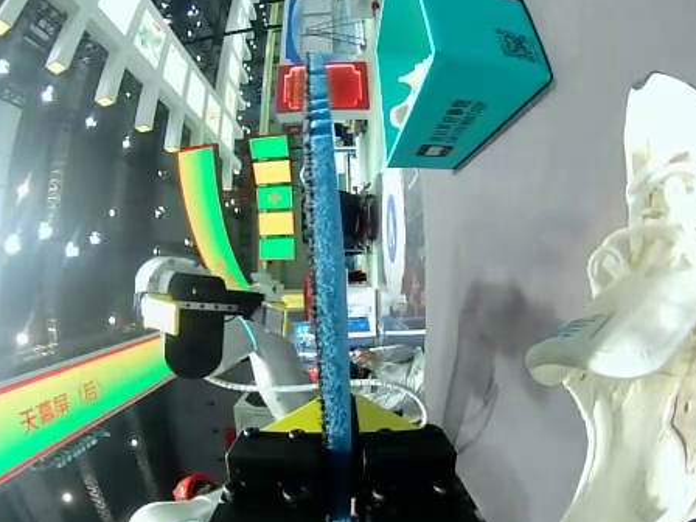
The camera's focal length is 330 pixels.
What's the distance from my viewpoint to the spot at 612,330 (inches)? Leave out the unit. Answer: 3
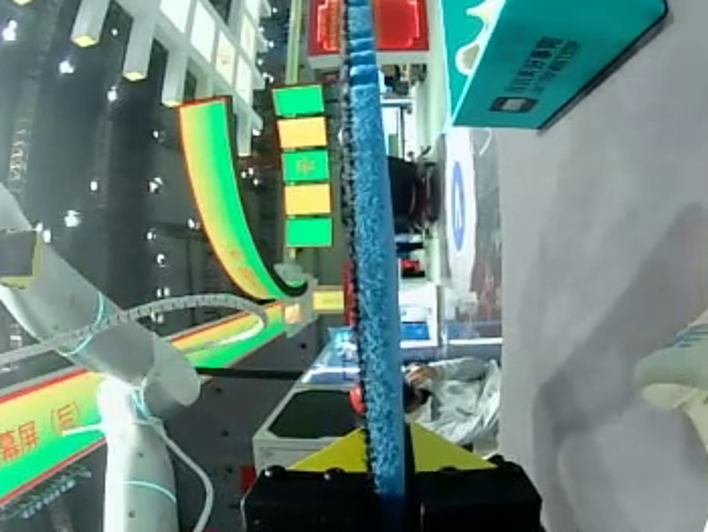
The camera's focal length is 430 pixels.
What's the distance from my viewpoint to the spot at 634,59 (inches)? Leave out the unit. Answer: 12
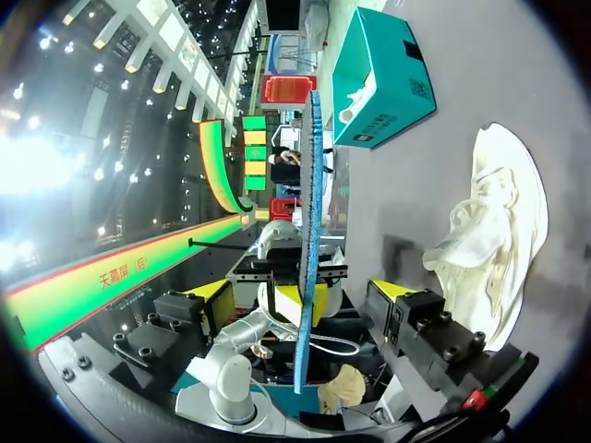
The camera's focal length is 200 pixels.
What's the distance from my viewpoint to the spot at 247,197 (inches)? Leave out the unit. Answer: 324
